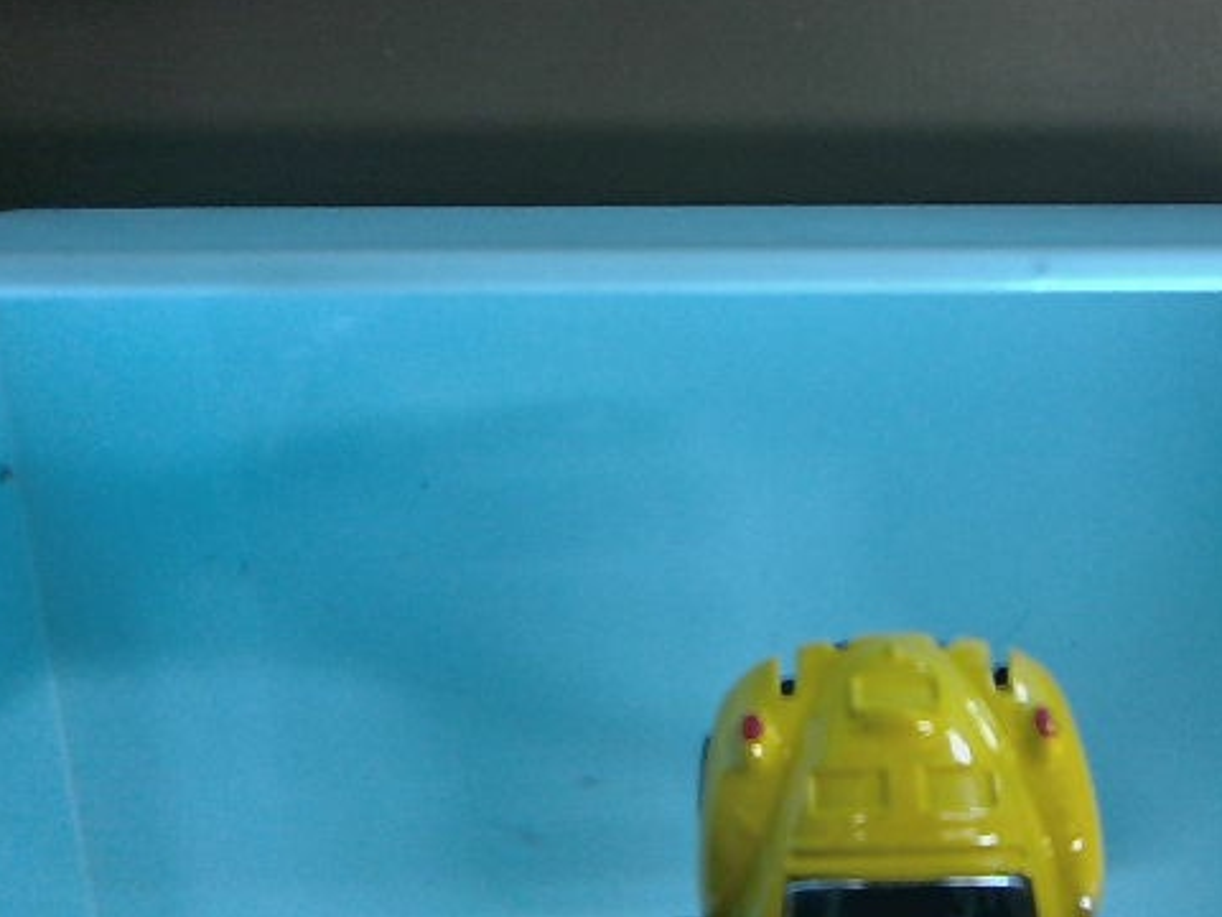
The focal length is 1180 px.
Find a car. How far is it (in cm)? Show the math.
Location: (897, 798)
Endpoints: (698, 798), (1095, 798)
Size in the image = 1095 - 698 = 397 px
Physical size ≈ 4.7 cm
Distance from the camera = focal length × physical size / size in the image = 1180 × 4.7 / 397 = 14.0 cm
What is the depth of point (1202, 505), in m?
0.229
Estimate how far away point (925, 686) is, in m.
0.137
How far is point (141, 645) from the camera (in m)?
0.229
